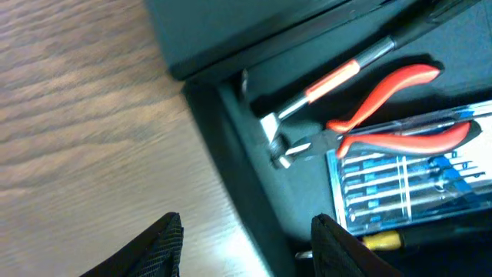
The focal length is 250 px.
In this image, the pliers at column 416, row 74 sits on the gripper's right.
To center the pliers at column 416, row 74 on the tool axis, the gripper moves 10 cm right and 4 cm up.
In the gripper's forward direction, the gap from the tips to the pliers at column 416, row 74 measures 8 cm.
